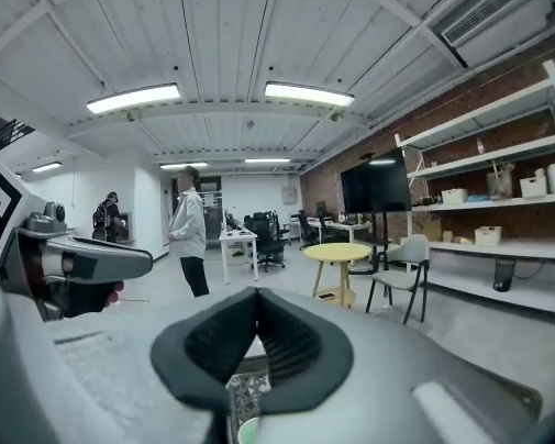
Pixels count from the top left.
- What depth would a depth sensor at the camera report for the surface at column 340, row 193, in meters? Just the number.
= 4.21
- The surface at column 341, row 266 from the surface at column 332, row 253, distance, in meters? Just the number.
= 0.15
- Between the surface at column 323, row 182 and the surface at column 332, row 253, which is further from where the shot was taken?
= surface at column 323, row 182
